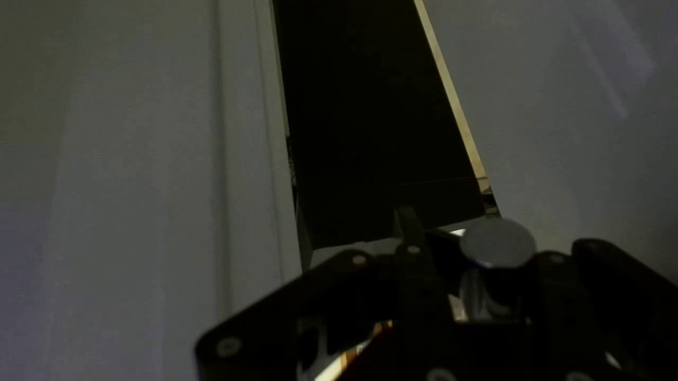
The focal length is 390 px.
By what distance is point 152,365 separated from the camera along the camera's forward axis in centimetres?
20.8

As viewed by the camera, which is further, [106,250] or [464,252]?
[106,250]

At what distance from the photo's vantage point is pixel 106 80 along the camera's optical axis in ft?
0.918

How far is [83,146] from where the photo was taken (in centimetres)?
25.9

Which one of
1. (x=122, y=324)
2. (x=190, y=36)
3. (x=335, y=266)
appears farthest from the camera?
(x=190, y=36)

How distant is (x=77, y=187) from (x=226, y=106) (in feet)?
0.353

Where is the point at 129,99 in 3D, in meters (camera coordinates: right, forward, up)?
(-0.150, 0.274, 0.066)

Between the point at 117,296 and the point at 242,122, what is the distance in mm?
131

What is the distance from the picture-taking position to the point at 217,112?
0.890ft

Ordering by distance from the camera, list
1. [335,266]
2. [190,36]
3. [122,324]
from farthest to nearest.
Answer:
[190,36], [122,324], [335,266]

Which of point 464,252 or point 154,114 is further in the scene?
point 154,114

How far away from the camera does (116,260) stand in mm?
230

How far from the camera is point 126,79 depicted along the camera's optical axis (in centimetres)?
28.1

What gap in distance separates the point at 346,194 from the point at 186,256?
36.0cm

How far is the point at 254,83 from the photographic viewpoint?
0.285m

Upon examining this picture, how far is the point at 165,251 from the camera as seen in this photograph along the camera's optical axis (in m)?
0.232

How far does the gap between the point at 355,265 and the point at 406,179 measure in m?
0.481

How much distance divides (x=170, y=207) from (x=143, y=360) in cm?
8.8

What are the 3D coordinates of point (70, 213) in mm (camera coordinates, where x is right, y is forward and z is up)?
(-169, 241, -13)

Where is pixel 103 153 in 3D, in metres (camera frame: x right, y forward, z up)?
(-0.158, 0.257, 0.026)

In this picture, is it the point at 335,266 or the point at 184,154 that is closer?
the point at 335,266

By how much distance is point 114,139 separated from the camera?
0.261 m

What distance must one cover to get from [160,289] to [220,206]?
0.192 ft
